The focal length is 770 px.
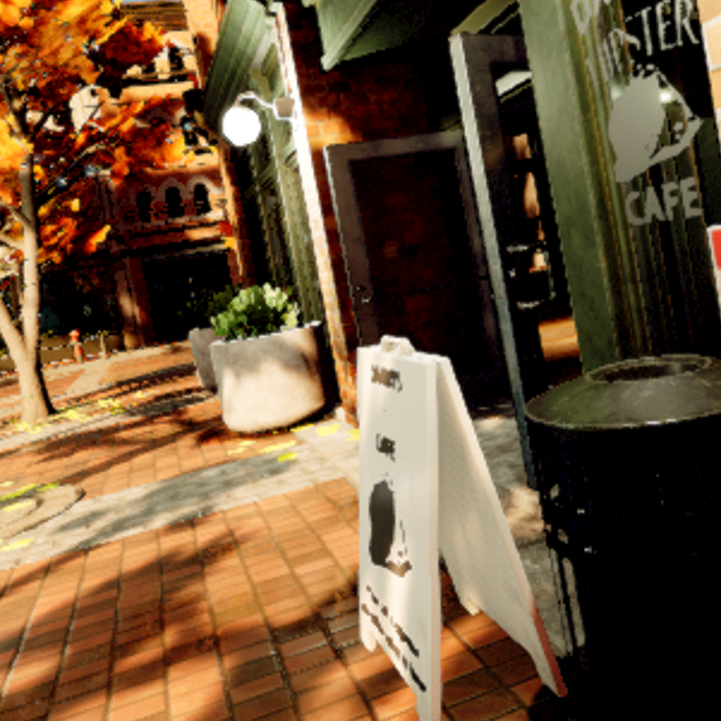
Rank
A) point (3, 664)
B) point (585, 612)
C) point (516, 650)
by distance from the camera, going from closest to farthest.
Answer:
point (585, 612) → point (516, 650) → point (3, 664)

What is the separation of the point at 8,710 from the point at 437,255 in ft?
14.5

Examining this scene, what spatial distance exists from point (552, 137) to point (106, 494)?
4400mm

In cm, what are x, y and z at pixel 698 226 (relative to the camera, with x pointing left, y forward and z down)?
(-167, 358, -67)

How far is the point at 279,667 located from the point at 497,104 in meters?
2.51

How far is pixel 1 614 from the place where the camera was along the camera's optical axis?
13.1ft

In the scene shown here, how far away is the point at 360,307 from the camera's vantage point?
19.6ft

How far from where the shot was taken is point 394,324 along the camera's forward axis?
20.8 ft

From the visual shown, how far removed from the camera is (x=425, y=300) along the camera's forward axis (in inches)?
252

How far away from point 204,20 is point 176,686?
9646mm

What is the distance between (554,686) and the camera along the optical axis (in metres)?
2.24

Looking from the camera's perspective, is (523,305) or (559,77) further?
(523,305)

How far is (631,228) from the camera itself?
2663 millimetres

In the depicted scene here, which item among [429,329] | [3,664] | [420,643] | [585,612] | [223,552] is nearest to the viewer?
[585,612]

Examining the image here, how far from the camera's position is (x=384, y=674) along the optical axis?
104 inches

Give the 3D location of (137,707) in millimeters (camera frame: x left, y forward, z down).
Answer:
(724, 2785, 1140)

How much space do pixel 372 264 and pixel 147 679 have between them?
390 cm

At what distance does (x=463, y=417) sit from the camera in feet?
6.88

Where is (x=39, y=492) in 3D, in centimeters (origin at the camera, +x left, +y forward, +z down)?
(247, 642, 99)

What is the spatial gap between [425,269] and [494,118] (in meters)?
2.96

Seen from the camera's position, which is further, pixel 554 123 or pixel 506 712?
pixel 554 123

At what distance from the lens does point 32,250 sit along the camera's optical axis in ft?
36.8

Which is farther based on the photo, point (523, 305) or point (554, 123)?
point (523, 305)
